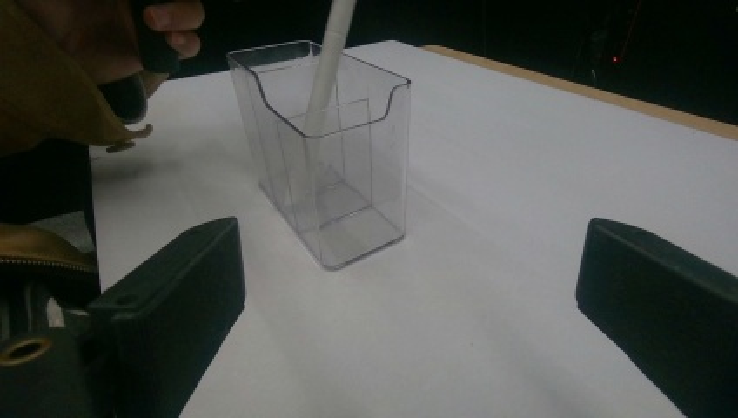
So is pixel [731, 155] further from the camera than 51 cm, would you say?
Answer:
No.
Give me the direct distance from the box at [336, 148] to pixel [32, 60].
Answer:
~21.7 cm.
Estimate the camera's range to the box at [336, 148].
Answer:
~18.1 cm.
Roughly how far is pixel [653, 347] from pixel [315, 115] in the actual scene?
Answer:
~18.4 cm.
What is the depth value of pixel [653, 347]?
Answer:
~7.2 cm.
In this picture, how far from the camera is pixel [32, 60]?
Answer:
~23.9 cm.
